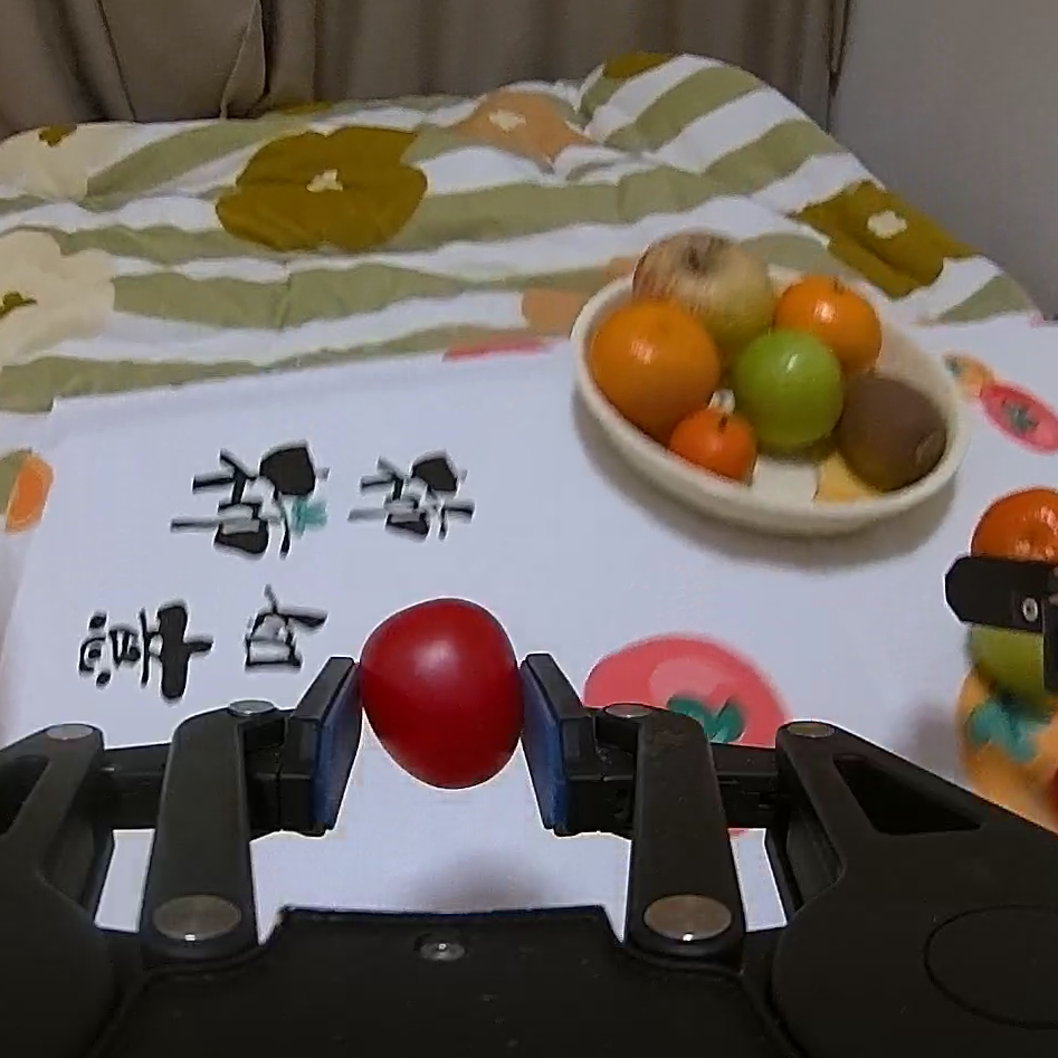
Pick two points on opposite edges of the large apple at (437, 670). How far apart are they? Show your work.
Physical span ≈ 3.3 cm
Opposite edges: (429, 601), (451, 788)
Span in pixels = √((451 - 429)² + (788 - 601)²) = 188 px
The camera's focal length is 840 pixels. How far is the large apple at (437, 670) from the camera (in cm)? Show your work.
Depth = focal length · physical span / span in pixels = 840 · 3.3 / 188 = 14.7 cm
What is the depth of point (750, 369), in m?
0.347
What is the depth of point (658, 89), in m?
1.087
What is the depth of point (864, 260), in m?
0.847
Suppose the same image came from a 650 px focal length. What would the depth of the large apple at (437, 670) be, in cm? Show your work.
Depth = focal length · physical span / span in pixels = 650 · 3.3 / 188 = 11.4 cm
